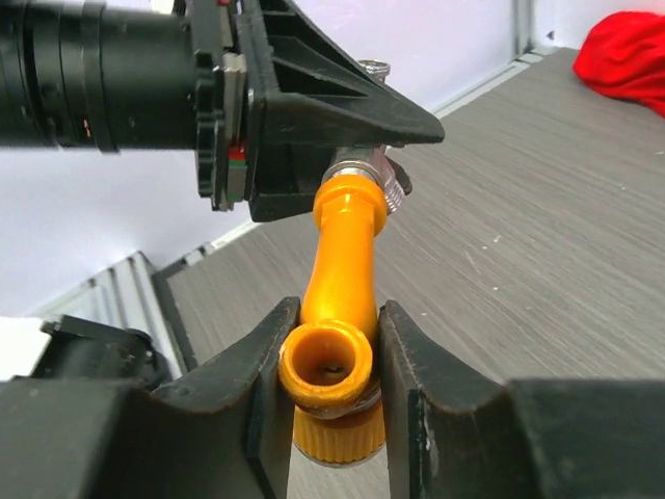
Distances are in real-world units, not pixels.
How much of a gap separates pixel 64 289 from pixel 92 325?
0.351m

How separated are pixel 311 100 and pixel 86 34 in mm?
85

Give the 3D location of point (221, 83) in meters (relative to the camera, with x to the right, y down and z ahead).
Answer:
(-0.037, -0.056, 0.153)

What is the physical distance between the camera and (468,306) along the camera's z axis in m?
0.422

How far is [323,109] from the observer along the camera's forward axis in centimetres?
16.5

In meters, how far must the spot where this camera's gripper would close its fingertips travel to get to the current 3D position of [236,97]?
0.082

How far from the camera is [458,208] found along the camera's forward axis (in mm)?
518

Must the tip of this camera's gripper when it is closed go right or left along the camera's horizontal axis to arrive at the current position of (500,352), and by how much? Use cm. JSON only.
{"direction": "right", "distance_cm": 14.2}

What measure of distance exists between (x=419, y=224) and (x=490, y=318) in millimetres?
155

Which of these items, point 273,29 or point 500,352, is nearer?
point 273,29

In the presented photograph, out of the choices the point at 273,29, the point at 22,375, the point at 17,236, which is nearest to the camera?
the point at 273,29

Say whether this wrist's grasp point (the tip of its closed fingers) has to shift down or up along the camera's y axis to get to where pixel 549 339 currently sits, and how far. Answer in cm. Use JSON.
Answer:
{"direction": "down", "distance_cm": 5.6}

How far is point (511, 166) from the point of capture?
1.780ft

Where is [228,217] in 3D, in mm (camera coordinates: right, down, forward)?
(-159, -48, 696)

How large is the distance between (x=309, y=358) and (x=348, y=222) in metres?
0.055

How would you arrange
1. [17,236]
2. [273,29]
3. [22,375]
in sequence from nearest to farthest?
[273,29] → [22,375] → [17,236]

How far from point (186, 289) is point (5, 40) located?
1.423 feet

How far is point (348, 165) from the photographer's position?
0.177 m

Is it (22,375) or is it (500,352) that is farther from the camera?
(500,352)

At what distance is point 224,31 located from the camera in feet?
0.565

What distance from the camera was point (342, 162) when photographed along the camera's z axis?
17.9cm

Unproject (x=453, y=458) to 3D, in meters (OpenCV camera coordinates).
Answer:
(0.014, 0.024, 0.050)

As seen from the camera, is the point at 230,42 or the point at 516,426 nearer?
the point at 516,426

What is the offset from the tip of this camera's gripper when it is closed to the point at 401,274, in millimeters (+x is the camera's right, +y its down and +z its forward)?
(72, 7, 325)

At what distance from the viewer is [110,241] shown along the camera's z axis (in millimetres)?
631

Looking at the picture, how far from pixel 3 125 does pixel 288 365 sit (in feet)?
0.490

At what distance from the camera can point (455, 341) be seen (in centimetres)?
40.0
